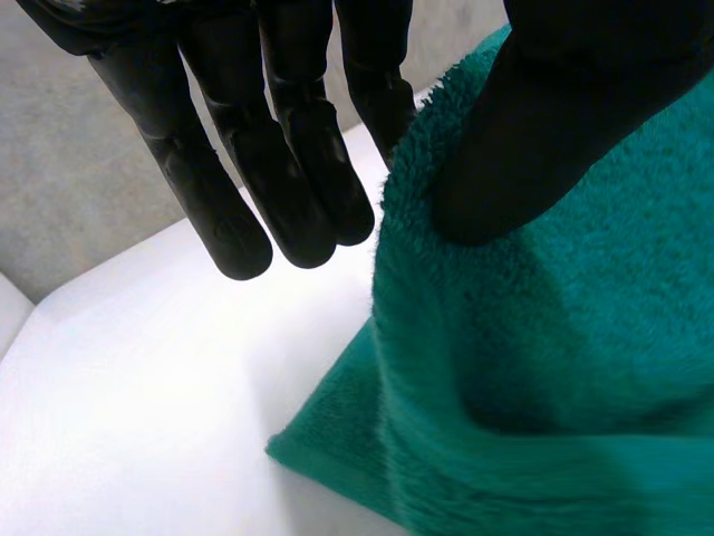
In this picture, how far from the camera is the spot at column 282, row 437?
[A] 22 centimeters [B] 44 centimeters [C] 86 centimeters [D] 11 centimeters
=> [A]
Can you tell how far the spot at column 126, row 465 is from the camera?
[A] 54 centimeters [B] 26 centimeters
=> [B]
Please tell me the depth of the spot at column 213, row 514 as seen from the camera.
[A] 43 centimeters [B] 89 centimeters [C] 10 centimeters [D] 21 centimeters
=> [D]
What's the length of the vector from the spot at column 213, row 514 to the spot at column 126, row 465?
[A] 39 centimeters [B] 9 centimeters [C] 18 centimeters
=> [B]
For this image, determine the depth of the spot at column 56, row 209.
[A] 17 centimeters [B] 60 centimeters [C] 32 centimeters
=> [B]
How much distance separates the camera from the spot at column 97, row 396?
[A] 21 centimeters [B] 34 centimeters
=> [B]
